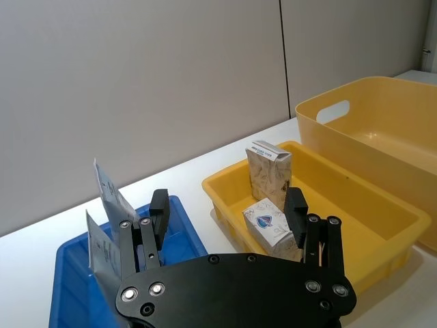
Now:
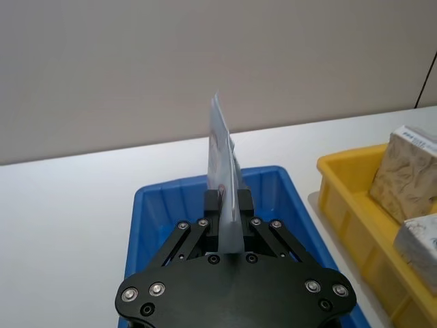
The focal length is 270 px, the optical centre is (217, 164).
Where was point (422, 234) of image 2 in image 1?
[251, 216]
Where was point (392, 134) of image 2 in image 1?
[246, 150]
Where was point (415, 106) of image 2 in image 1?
[289, 117]
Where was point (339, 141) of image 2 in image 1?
[231, 161]
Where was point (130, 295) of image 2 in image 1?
on the gripper
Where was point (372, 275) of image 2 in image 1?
hidden
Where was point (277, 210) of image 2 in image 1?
[183, 230]
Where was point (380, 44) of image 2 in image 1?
[240, 80]
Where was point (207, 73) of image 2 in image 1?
[105, 134]
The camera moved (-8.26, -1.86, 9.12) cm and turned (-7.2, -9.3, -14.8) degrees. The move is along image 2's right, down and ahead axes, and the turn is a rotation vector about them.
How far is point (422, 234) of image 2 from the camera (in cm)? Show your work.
Match in image 1: (251, 216)
Lens distortion: small
Without the rotation = (251, 216) rotated by (7.2, 9.3, 14.8) degrees = (285, 195)
Parallax in x = 285 - 422 = -137 px
Pixels from centre = 285 - 217 = 68 px
Depth = (focal length × move right - pixels from centre × move ahead) / parallax = (270 × (-8.26) - 68 × 9.12) / (-137) = (-2230.2 - 620.16) / (-137) = -2850.36 / (-137) = 20.8 cm
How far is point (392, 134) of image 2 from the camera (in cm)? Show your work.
Match in image 1: (246, 150)
Lens distortion: small
Without the rotation = (246, 150) rotated by (7.2, 9.3, 14.8) degrees = (299, 129)
Parallax in x = 299 - 392 = -93 px
Pixels from centre = 299 - 217 = 82 px
Depth = (focal length × move right - pixels from centre × move ahead) / parallax = (270 × (-8.26) - 82 × 9.12) / (-93) = (-2230.2 - 747.84) / (-93) = -2978.04 / (-93) = 32.0 cm
